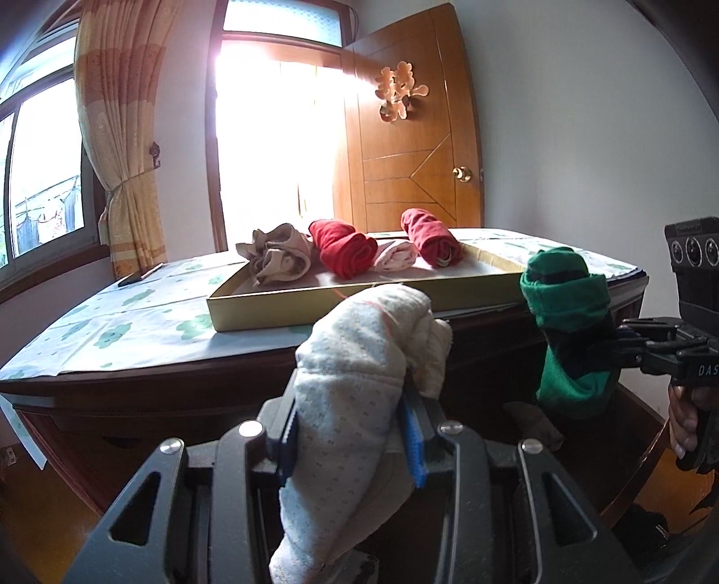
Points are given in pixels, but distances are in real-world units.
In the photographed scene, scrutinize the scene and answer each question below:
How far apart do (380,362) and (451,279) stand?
0.14 metres

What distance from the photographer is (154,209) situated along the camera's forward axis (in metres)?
0.86

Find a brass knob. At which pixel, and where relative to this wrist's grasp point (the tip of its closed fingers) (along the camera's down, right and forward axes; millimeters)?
(462, 173), offset (-575, 444, 819)

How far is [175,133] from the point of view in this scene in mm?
831

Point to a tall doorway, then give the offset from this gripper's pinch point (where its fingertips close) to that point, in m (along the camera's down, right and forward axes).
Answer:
[274,157], offset (-1.705, -0.856, 2.527)

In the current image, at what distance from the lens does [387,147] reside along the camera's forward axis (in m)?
1.18

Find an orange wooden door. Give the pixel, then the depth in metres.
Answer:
[414,171], 1.131 metres

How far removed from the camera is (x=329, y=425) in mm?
86

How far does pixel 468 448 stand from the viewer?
0.07m

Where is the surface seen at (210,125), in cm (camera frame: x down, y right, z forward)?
(-82.8, -64.1, 92.2)

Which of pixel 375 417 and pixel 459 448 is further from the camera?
pixel 375 417

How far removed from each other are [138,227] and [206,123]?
0.56 meters

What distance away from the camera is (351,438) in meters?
0.09

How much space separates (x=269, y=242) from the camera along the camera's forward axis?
32.1 centimetres

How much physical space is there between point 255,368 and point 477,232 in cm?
73.5

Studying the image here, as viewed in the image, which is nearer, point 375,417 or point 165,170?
point 375,417

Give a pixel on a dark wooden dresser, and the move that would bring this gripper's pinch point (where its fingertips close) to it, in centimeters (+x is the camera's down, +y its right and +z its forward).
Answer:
(135,391), offset (3.1, -16.9, 2.9)

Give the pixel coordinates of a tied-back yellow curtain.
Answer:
(122,135)

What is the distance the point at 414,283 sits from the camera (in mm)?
209

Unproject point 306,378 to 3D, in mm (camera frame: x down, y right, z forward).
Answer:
(25, -16, 94)

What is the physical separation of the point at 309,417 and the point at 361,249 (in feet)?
0.83
